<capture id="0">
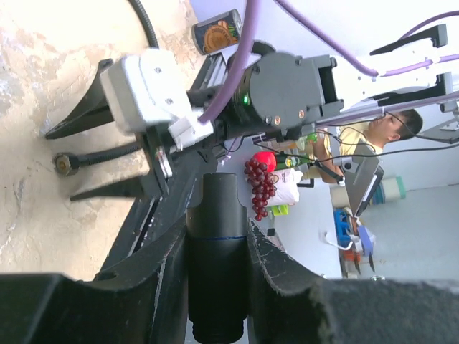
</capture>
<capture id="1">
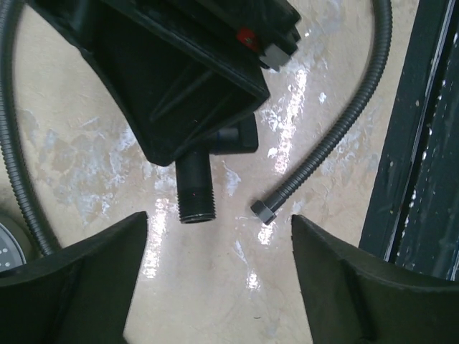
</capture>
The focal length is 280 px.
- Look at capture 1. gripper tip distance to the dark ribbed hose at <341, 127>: 0.165 m.
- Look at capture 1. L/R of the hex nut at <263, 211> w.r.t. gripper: Right.
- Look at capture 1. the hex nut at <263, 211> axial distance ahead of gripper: 0.060 m.
